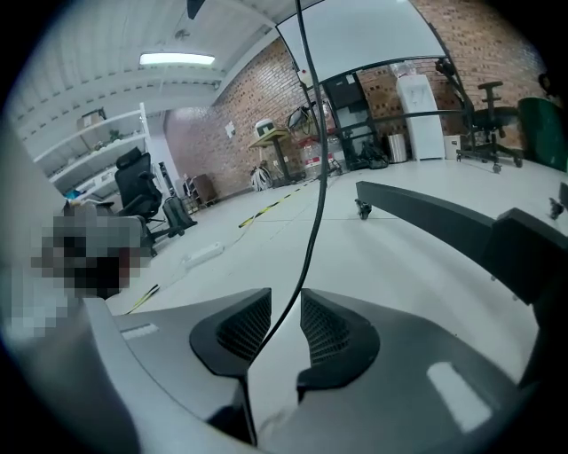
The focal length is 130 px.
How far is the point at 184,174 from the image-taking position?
16.528ft

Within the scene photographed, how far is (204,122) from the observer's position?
2772 millimetres

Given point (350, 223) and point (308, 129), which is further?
point (308, 129)

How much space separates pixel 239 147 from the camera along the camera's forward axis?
8.523 feet

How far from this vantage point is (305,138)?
1.43 meters

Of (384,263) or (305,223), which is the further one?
(305,223)

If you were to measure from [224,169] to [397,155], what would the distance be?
3.67m

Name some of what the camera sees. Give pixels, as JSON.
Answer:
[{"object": "cable", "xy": [322, 204]}]

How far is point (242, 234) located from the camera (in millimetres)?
597

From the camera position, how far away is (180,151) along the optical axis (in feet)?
13.98

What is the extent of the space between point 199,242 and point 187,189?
17.467 feet

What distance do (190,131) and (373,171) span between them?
5245mm

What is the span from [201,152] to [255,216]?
431.1 centimetres

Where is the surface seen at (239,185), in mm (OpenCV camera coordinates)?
(-1201, -1004, 3218)

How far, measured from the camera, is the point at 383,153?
100.9 cm

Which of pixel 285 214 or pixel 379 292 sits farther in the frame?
pixel 285 214

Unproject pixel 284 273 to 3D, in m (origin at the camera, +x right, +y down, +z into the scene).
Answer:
(-0.004, 0.108, 0.288)

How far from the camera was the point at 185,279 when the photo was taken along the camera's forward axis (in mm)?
384
